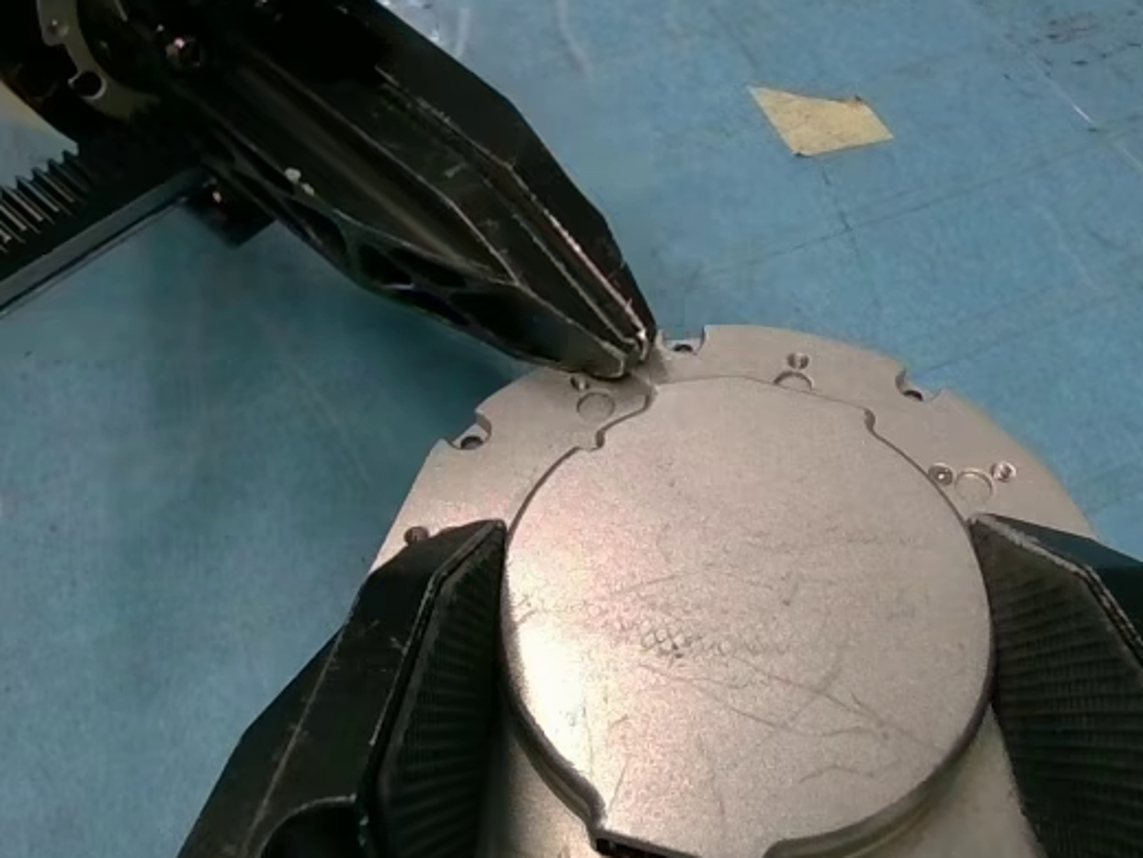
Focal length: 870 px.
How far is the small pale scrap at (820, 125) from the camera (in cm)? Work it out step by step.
True size ≈ 2.9 cm
Edges: (768, 120), (890, 132)
Size in the image = sqrt((890 - 768)^2 + (132 - 120)^2) = 123 px
Depth = focal length * true size / size in the image = 870 * 2.9 / 123 = 20.5 cm
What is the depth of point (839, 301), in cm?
17.6
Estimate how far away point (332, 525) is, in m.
0.15
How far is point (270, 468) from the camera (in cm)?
15.9
